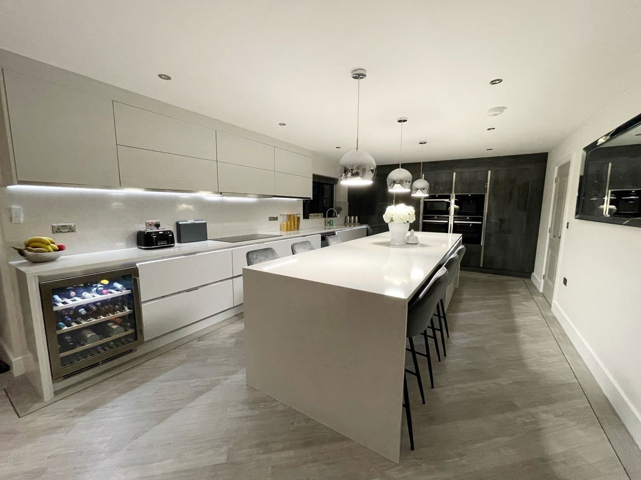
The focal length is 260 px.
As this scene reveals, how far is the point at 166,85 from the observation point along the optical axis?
7.32 feet

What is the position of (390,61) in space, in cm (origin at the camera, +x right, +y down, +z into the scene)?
(48, -123, 181)

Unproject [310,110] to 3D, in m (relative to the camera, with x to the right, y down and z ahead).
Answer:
(-0.11, -1.37, 2.78)

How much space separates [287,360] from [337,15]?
2.06 m

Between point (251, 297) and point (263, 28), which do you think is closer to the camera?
point (263, 28)

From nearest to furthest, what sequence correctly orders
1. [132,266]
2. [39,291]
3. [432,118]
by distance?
[39,291] < [132,266] < [432,118]

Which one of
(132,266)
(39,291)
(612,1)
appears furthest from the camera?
(132,266)

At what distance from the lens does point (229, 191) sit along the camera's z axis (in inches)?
132

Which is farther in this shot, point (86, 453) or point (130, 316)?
point (130, 316)

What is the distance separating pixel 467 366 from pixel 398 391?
1.27 m

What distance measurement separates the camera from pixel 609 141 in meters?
2.24

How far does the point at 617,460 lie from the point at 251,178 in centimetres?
395

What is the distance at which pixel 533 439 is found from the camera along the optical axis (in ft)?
5.17

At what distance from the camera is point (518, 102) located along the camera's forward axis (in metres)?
2.49

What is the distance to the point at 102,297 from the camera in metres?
2.07

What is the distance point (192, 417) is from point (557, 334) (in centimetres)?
361

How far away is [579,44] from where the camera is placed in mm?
1589

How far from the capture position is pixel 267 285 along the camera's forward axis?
1784 mm

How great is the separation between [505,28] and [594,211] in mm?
1997

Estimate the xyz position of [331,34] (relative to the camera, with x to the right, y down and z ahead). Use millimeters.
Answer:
(64, -1205, 1550)

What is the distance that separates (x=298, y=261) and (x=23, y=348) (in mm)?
2212

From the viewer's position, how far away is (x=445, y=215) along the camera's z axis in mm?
5715

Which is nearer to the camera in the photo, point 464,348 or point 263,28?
point 263,28
